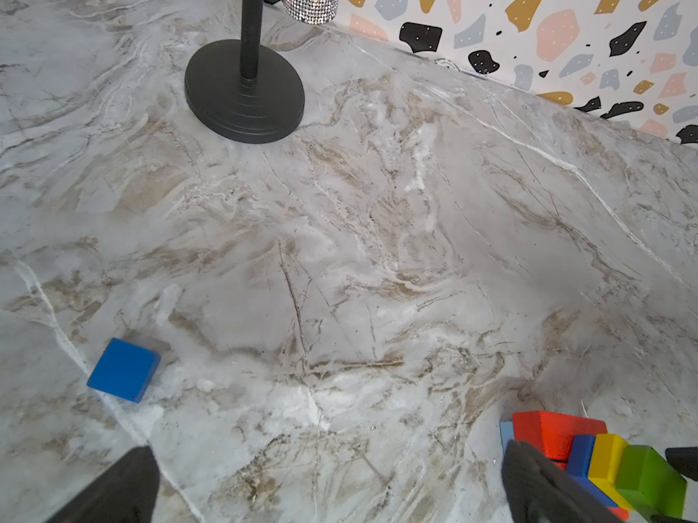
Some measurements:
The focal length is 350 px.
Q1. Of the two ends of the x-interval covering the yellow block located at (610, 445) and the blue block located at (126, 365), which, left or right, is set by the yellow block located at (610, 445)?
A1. right

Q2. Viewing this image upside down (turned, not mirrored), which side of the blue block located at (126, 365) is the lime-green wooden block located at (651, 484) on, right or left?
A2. left

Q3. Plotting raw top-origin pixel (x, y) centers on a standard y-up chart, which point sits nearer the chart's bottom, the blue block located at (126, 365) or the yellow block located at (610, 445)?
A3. the blue block

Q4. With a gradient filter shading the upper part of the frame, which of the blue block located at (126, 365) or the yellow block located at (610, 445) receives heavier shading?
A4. the blue block

